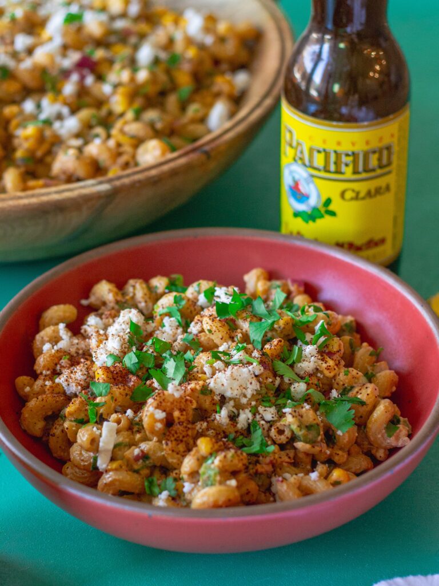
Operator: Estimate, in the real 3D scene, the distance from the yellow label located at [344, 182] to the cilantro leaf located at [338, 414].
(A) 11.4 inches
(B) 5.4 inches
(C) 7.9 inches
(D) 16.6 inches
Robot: (B) 5.4 inches
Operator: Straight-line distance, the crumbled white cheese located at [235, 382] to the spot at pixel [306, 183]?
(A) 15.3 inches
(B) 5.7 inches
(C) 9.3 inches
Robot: (B) 5.7 inches
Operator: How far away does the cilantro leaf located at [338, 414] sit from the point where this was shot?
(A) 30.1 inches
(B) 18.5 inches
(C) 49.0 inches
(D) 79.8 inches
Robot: (B) 18.5 inches
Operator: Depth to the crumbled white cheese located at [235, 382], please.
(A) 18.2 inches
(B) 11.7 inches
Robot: (A) 18.2 inches
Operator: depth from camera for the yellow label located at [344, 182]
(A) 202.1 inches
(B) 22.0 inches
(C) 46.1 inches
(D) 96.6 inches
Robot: (B) 22.0 inches
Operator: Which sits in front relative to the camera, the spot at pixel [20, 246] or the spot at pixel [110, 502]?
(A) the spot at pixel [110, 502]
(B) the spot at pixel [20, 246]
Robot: (A) the spot at pixel [110, 502]
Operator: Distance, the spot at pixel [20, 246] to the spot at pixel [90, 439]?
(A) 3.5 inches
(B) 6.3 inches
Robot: (B) 6.3 inches
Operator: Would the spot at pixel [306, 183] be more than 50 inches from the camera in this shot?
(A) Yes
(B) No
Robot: (B) No
